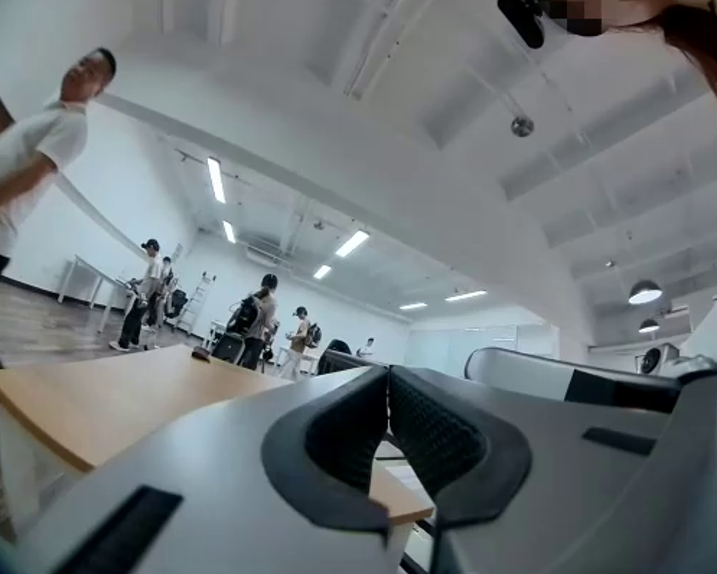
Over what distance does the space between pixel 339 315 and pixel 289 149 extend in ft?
18.010

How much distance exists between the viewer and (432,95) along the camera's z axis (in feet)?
6.025

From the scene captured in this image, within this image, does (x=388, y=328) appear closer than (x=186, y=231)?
No

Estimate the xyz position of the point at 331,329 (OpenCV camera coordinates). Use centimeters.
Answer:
(-82.7, 127.7, 659.2)

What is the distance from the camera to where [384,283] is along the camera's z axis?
6771 mm

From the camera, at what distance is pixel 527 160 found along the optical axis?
2274 millimetres

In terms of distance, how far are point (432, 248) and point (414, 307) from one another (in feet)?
14.403

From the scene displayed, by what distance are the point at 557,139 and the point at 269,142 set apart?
334.9 centimetres

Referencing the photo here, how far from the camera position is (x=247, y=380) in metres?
1.060

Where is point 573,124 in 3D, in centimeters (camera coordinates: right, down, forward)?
(255.9, -193.4, 143.8)

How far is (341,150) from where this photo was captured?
5.952ft

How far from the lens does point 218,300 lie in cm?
581.8

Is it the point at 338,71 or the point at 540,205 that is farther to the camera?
the point at 540,205

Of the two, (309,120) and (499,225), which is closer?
(309,120)

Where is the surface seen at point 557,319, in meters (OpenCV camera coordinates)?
(3.831, 0.750, 3.251)

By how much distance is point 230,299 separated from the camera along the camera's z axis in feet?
19.507

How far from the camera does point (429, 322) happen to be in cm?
619.6

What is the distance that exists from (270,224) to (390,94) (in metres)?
4.230

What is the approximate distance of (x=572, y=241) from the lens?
122.99 inches

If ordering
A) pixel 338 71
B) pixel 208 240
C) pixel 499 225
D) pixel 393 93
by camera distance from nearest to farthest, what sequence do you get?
pixel 338 71 < pixel 393 93 < pixel 499 225 < pixel 208 240

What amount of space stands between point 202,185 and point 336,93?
150.30 inches

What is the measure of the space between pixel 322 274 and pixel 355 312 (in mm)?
1585

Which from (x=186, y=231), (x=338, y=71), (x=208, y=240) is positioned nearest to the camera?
(x=338, y=71)
